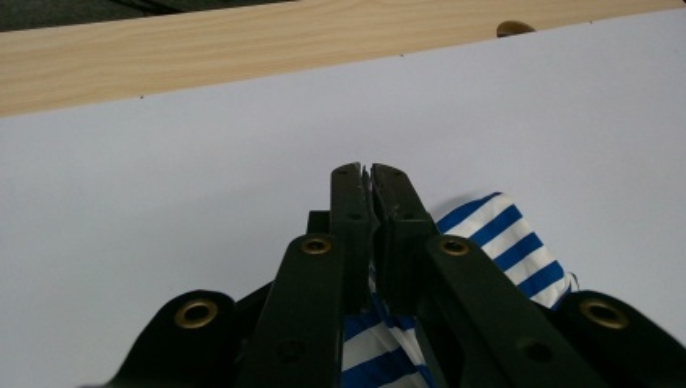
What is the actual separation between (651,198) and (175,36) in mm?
397

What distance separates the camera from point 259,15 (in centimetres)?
31.3

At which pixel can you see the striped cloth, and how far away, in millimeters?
(507, 243), 201 millimeters

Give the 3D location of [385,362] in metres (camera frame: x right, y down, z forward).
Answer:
(0.023, 0.087, 0.178)

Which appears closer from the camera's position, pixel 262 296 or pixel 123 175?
pixel 262 296

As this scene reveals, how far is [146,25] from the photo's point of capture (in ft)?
0.96

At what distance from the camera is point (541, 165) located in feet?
0.84

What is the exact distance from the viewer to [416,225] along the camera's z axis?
0.08m

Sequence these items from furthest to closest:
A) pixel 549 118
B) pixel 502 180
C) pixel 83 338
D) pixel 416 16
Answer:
pixel 416 16, pixel 549 118, pixel 502 180, pixel 83 338

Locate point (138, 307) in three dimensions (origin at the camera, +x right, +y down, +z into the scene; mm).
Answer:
(-109, 62, 186)

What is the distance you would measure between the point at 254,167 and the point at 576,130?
0.824 ft

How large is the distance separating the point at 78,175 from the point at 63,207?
21mm

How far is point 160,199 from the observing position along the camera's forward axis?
212 millimetres

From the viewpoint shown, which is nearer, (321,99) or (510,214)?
(510,214)

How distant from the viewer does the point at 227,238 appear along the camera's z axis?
208mm

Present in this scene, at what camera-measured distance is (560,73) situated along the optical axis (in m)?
0.30

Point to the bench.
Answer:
[201, 49]

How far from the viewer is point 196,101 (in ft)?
0.80

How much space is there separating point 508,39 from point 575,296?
31.0 centimetres
